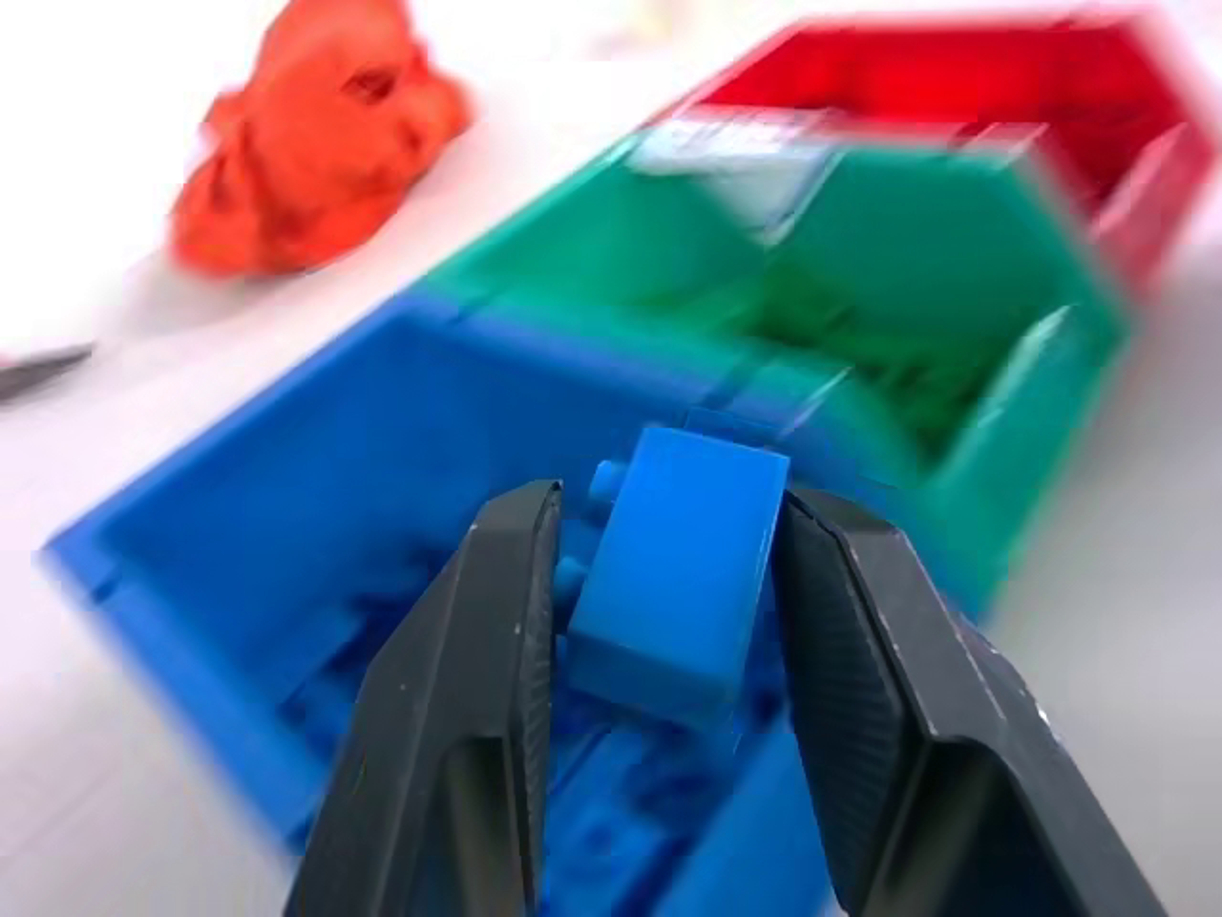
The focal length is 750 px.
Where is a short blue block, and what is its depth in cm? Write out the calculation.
Location: (676, 564)
Opposite edges: (643, 715), (698, 434)
Span in pixels = √((698 − 643)² + (715 − 434)²) = 286 px
Physical span ≈ 3.5 cm
Distance = focal length × physical span ÷ span in pixels = 750 × 3.5 ÷ 286 = 9.2 cm
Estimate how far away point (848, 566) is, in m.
0.07
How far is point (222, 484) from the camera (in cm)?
19.5
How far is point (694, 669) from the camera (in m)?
0.08
